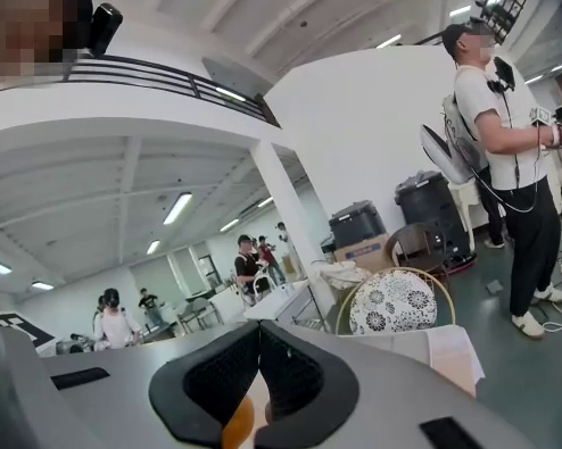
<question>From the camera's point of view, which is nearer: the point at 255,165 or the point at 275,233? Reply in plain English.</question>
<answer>Closer: the point at 255,165</answer>
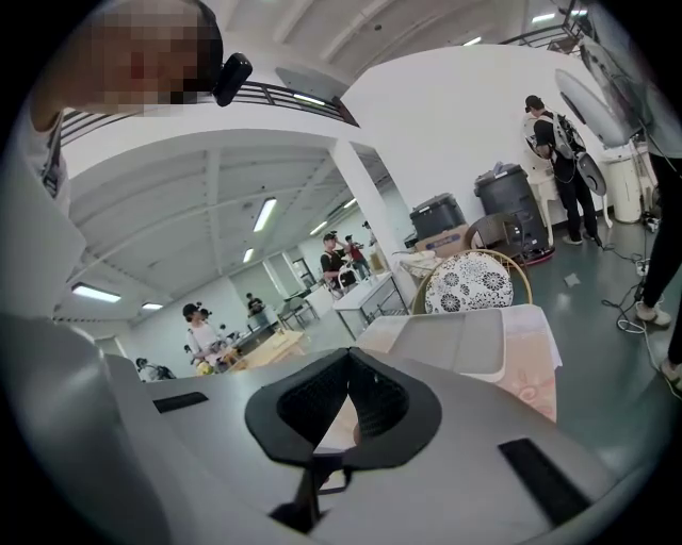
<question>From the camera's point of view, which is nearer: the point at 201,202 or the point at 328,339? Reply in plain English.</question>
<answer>Closer: the point at 201,202</answer>
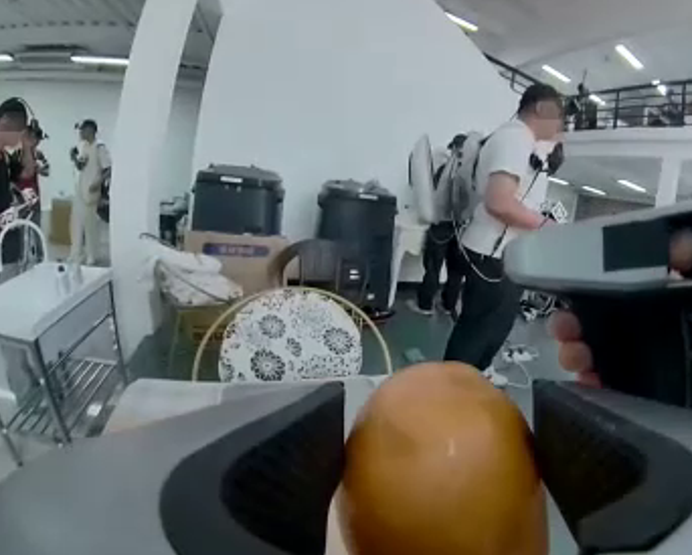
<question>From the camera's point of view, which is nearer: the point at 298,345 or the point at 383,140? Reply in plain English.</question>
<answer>Closer: the point at 298,345</answer>
